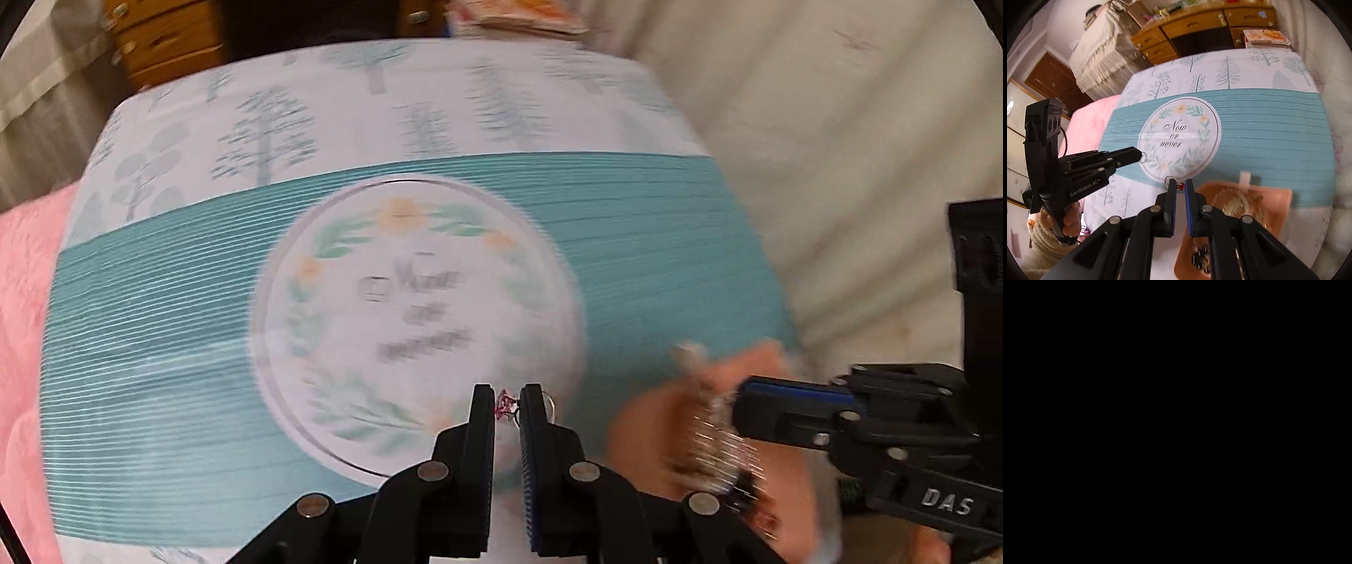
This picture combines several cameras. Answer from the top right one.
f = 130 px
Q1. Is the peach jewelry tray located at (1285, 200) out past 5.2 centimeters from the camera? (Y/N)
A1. Y

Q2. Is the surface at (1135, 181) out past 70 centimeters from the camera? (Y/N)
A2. N

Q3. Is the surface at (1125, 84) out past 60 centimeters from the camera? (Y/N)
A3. Y

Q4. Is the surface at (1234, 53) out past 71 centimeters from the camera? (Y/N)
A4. N

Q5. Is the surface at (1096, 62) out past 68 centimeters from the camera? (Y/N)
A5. Y

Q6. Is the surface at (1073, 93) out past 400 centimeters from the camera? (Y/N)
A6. N

